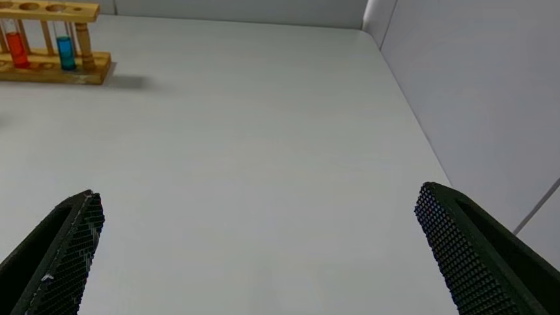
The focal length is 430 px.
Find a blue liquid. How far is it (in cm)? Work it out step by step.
Position in the image: (63, 40)
Edge pixels: (63, 36), (69, 69)
Size in pixels = sqrt((69 - 63)^2 + (69 - 36)^2) = 34 px
True size ≈ 3.8 cm
Distance = focal length * true size / size in pixels = 430 * 3.8 / 34 = 48.1 cm
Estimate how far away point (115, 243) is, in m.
0.357
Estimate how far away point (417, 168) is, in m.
0.456
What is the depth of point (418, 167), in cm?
45.8
